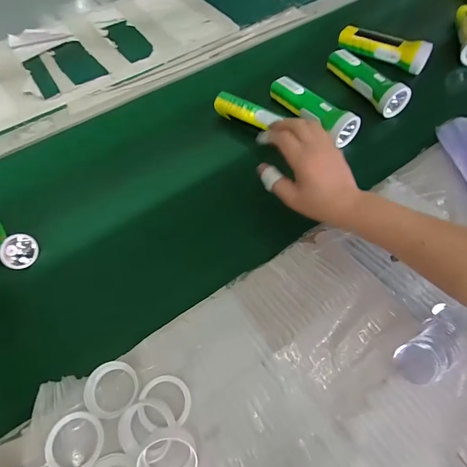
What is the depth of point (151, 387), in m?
0.328
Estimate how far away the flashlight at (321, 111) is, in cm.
54.0
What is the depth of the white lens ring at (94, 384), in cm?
34.4
